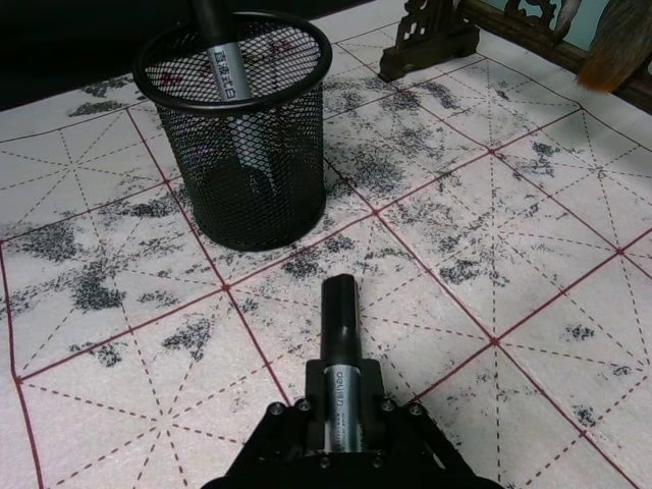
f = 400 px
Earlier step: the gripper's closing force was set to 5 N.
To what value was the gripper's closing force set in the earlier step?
5 N
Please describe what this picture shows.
A black gripper holds a capped marker above a white sheet with red grid lines and dark ink smudges, with a black mesh container holding a similar item behind it and a carved wooden stand with a brush at the upper right.
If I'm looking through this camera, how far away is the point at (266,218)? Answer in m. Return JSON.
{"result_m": 0.216}
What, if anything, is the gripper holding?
A marker with a black cap
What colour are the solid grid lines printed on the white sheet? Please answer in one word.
Red
